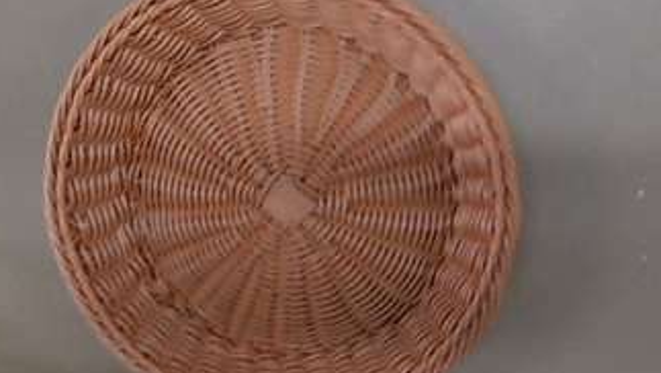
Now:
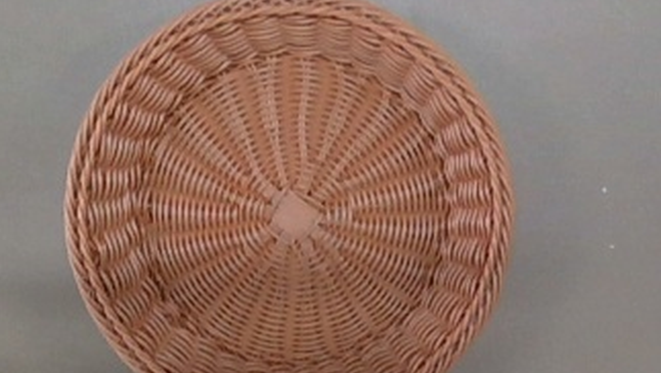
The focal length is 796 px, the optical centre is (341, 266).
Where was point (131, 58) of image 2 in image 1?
[110, 28]
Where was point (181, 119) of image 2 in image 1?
[172, 92]
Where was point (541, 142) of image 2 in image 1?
[569, 135]
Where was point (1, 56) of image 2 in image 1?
out of view
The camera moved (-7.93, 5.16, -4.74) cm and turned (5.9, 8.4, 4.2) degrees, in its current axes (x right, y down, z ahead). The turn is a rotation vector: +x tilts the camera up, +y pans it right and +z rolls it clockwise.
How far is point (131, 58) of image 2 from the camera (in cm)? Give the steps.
Match in image 1: (110, 28)
Lens distortion: small
Corrected for the turn = (110, 28) rotated by (-5.9, -8.4, -4.2) degrees = (-30, 126)
Parallax in x = -30 − 131 = -161 px
Pixels from centre = -30 − 341 = -371 px
Depth = (focal length × move right − pixels from centre × move ahead) / parallax = (796 × (-7.93) − (-371) × (-4.74)) / (-161) = (-6312.28 − 1758.54) / (-161) = -8070.82 / (-161) = 50.1 cm
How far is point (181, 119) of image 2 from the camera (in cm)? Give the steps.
Match in image 1: (172, 92)
Lens distortion: small
Corrected for the turn = (172, 92) rotated by (-5.9, -8.4, -4.2) degrees = (39, 188)
Parallax in x = 39 − 181 = -142 px
Pixels from centre = 39 − 341 = -302 px
Depth = (focal length × move right − pixels from centre × move ahead) / parallax = (796 × (-7.93) − (-302) × (-4.74)) / (-142) = (-6312.28 − 1431.48) / (-142) = -7743.76 / (-142) = 54.5 cm
